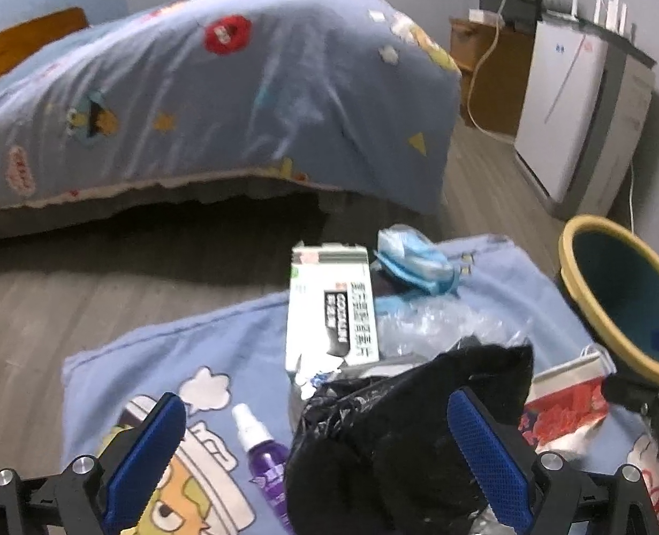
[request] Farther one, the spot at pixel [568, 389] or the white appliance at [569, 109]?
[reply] The white appliance at [569, 109] is deeper.
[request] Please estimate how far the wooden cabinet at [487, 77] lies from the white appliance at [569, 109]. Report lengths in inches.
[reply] That's roughly 23 in.
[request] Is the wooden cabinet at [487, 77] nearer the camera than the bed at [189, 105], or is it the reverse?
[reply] The bed is in front.
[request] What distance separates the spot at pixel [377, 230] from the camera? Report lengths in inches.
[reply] Maybe 25 in.
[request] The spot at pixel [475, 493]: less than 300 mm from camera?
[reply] Yes.
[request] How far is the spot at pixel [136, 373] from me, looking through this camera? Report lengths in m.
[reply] Roughly 0.24 m from the viewpoint.
